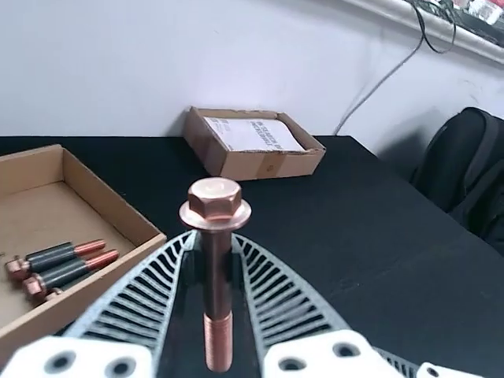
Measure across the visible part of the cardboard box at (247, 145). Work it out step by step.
Actual size ≈ 23.8 cm
Edge pixels: (187, 142), (324, 149)
Apparent size = √((324 - 187)² + (149 - 142)²) = 137 px
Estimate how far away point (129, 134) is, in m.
0.571
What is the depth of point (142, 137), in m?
0.590
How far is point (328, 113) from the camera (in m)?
0.785
